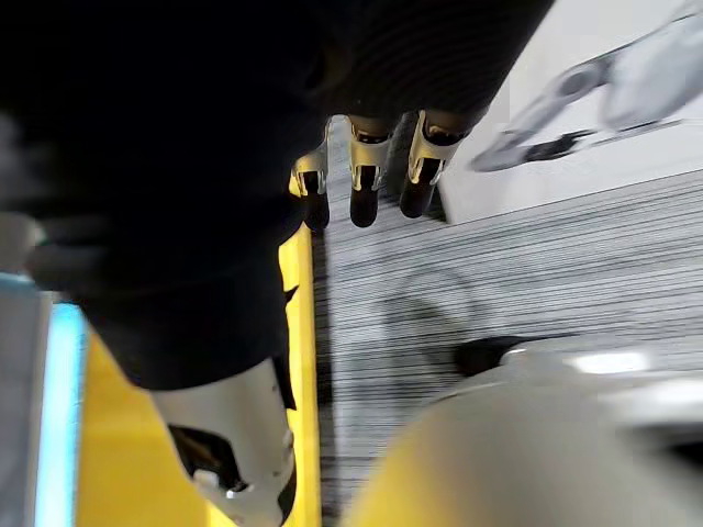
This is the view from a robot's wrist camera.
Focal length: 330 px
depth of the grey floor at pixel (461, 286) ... 56 cm
